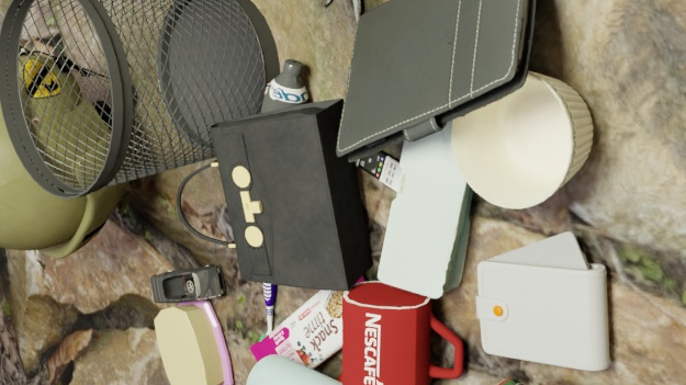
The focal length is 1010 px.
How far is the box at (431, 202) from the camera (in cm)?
92.0
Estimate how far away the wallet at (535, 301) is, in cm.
86.8
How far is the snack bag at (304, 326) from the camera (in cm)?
109.6
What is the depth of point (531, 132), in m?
0.801
